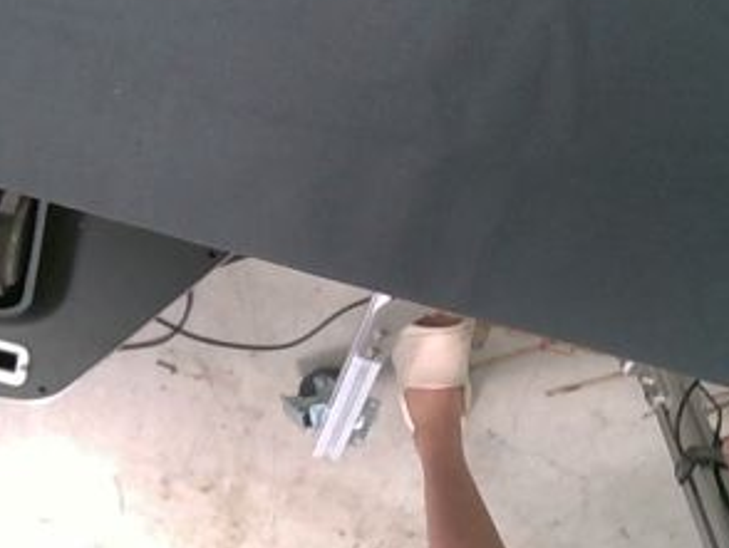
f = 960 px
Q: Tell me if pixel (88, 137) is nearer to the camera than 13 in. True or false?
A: true
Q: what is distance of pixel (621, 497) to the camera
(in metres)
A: Depth: 1.667 m.
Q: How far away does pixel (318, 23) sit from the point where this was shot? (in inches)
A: Close to 9.1 in.
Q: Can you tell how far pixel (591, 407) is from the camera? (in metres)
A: Close to 1.557 m.
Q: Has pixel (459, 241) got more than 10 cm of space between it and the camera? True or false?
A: true
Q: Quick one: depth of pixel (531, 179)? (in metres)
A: Roughly 0.257 m from the viewpoint.
